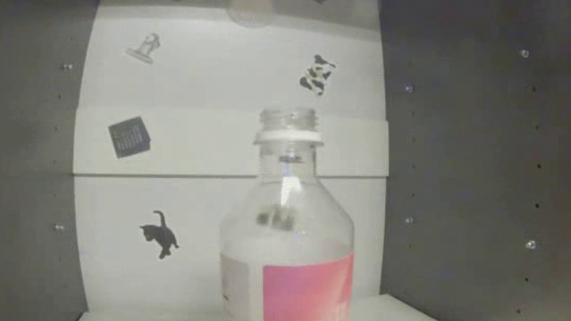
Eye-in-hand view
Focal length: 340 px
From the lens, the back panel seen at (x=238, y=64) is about 0.370 metres away.
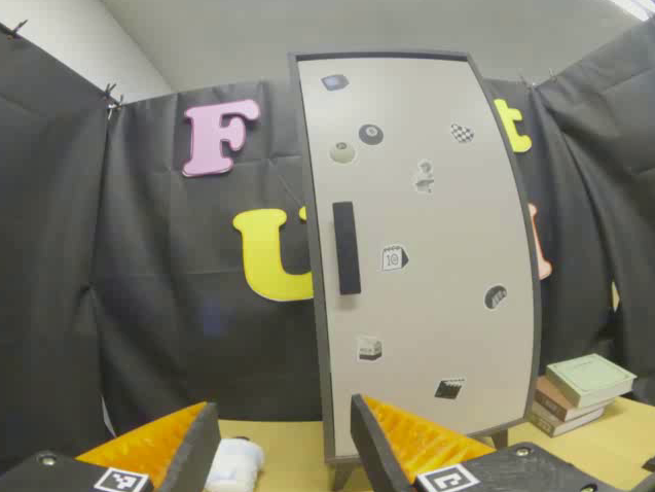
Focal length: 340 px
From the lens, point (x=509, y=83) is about 1.289 metres away.
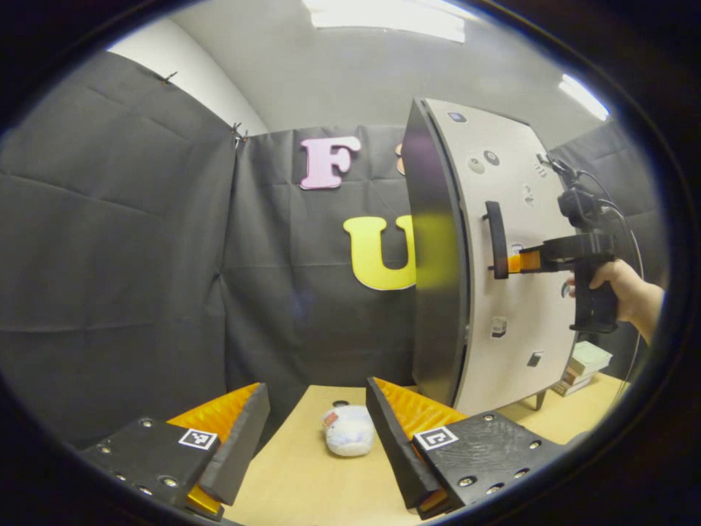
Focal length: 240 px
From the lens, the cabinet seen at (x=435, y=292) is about 0.549 metres away.
